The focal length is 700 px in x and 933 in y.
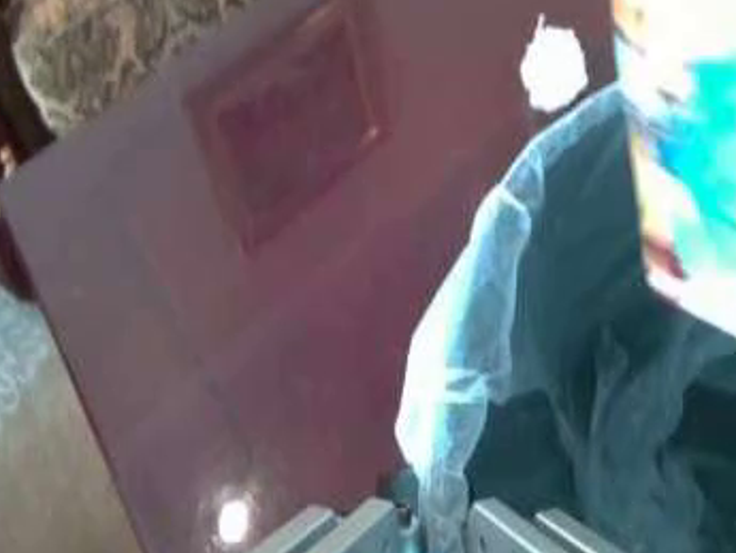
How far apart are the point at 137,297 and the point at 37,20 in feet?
2.267

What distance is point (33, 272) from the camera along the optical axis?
75.8 cm

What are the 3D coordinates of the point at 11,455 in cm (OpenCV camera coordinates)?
(-65.3, 24.6, 128.6)

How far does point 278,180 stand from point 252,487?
0.284 m

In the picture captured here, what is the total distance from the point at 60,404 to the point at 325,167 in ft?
2.709

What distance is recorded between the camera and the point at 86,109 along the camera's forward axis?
4.119ft

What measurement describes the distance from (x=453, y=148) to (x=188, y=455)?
356 millimetres

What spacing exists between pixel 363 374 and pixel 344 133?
259mm

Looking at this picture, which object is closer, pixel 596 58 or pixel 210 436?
pixel 210 436

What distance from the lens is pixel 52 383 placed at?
135.3 cm

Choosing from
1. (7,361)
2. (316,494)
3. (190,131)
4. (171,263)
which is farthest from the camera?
(7,361)

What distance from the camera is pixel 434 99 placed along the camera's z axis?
78.7 cm

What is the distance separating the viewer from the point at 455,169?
722 mm

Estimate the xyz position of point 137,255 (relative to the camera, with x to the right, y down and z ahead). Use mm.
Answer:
(-247, -18, 750)

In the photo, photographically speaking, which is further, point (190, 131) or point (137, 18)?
point (137, 18)

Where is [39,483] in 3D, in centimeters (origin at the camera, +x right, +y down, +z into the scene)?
(-58.4, 27.6, 124.7)

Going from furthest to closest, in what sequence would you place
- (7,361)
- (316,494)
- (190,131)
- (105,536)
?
(7,361) > (105,536) > (190,131) > (316,494)

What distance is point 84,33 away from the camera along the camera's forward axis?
1.217 m

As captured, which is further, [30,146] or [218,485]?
[30,146]

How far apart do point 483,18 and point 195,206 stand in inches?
15.31

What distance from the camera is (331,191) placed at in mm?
741

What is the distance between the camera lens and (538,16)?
832mm

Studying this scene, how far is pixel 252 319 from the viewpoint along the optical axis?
0.669m
